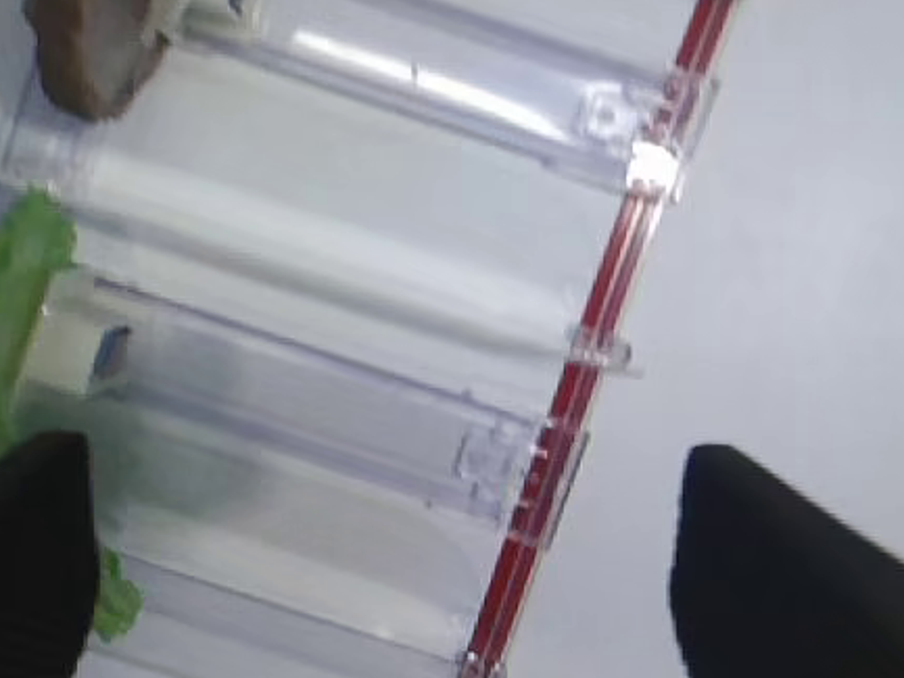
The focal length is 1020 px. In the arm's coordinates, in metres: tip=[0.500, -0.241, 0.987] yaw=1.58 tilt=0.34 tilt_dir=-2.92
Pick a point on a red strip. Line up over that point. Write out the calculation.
Red strip: at (637, 218)
Going straight down, the gripper lands at: (437, 337)
Offset right in the picture: about 0.059 m
Offset up in the picture: about 0.036 m
Picture right, in the arm's axes = (cos(yaw), sin(yaw)) = (cos(1.58), sin(1.58)) = (-0.009, 1.000)
Picture up, in the arm's axes = (-sin(yaw), cos(yaw)) = (-1.000, -0.009)
Move = offset right * picture right + offset up * picture up = 0.059 * (-0.009, 1.000) + 0.036 * (-1.000, -0.009) = (-0.037, 0.059) m
Goal = tip + move = (0.500, -0.241) + (-0.037, 0.059) = (0.463, -0.182) m
Length of the move = sqrt((-0.037)^2 + 0.059^2) = 0.070 m
Lined up already (within 0.02 m)? 0.070 >= 0.02, so no
